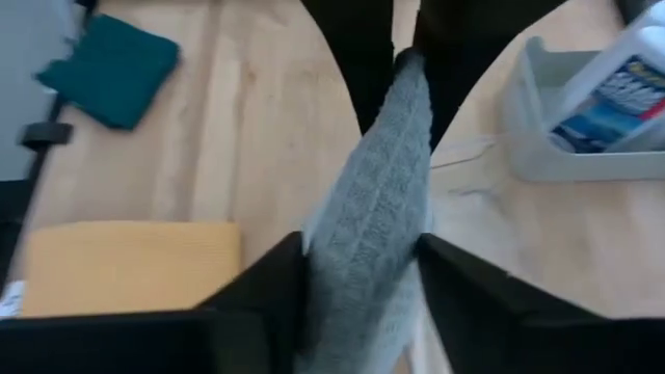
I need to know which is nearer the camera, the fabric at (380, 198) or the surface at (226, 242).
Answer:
the fabric at (380, 198)
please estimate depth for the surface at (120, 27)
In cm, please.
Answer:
~42.9 centimetres
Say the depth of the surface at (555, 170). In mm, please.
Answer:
~330 millimetres
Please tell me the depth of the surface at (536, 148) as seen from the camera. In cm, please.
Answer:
~31.9 centimetres
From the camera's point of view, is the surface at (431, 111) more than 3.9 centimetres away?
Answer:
yep
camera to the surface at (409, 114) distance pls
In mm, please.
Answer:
~88 millimetres
